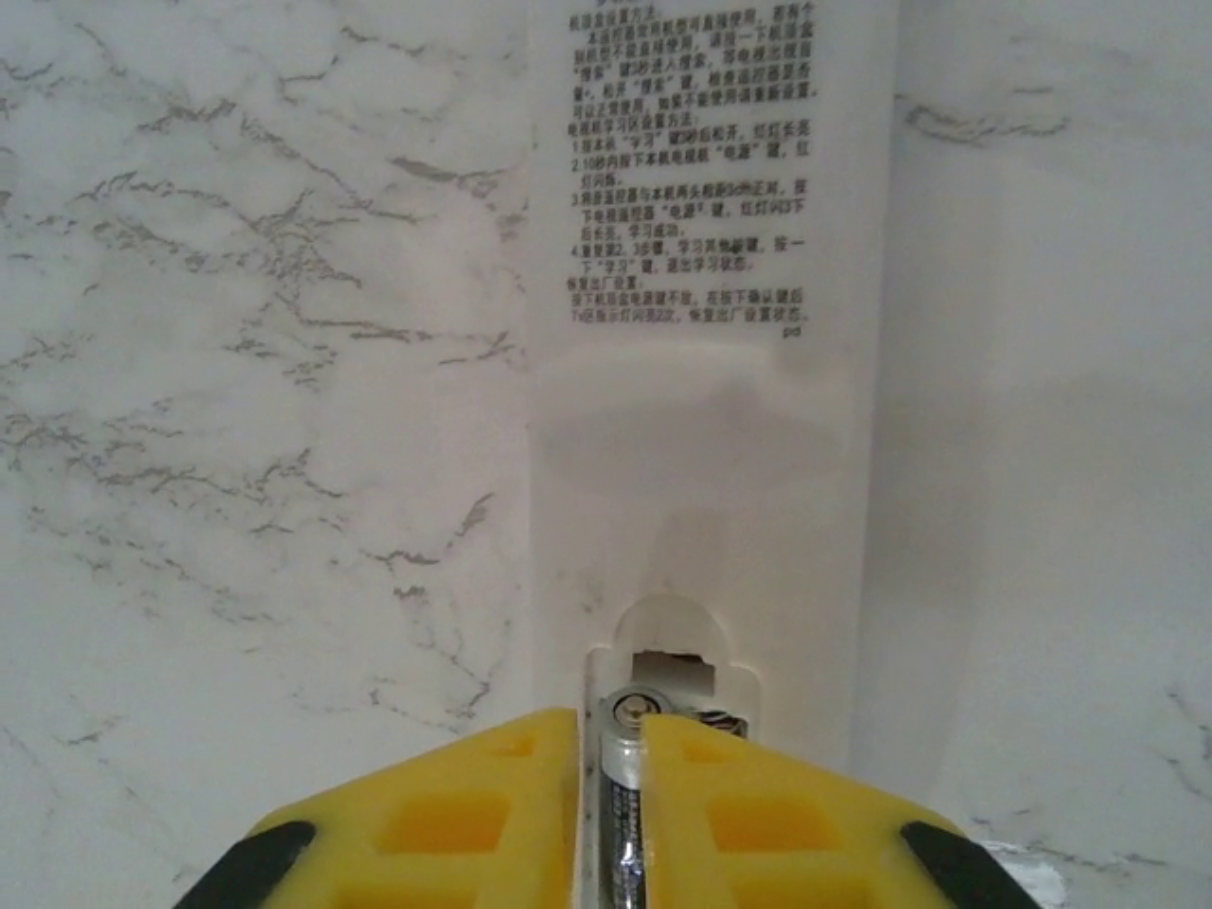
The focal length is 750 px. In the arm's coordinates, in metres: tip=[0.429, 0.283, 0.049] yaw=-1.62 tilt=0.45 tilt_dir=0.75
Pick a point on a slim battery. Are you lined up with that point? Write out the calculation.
Slim battery: pixel (625, 730)
Going straight down, the gripper lands at: (629, 722)
Offset right in the image ≈ 0.000 m
Offset up in the image ≈ -0.001 m
Image right, in the arm's axes = (cos(yaw), sin(yaw)) = (cos(-1.62), sin(-1.62)) = (-0.049, -0.999)
Image up, in the arm's axes = (-sin(yaw), cos(yaw)) = (0.999, -0.049)
Move = offset right × image right + offset up × image up = 0.000 × (-0.049, -0.999) + (-0.001) × (0.999, -0.049) = (-0.001, 0.000) m
New position = tip + move = (0.429, 0.283) + (-0.001, 0.000) = (0.428, 0.283) m
Distance to move = √((-0.001)² + 0.000²) = 0.001 m
Lined up (within 0.02 m)? 0.001 < 0.02, so yes
